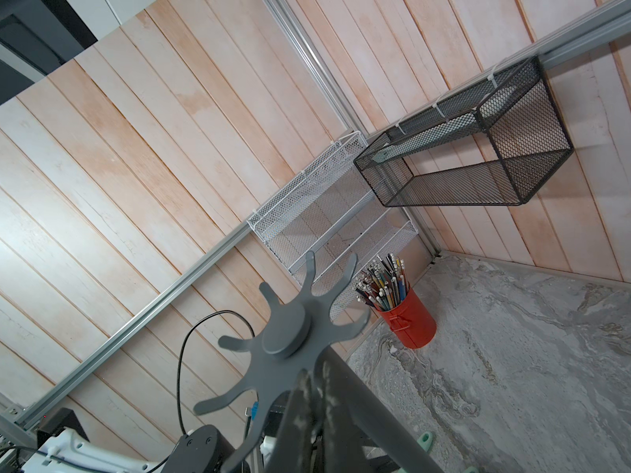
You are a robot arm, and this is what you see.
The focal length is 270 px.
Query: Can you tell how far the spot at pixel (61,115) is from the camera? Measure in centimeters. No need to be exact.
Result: It's about 57 cm away.
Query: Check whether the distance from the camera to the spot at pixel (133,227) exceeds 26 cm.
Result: Yes
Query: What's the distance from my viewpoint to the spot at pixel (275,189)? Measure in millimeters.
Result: It's about 696 mm away.
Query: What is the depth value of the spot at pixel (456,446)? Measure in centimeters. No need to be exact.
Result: Roughly 41 cm from the viewpoint.
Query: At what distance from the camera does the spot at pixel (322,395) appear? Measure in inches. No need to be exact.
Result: Roughly 3 in from the viewpoint.
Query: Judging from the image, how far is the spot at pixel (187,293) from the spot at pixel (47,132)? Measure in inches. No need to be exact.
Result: About 17 in, straight-line.
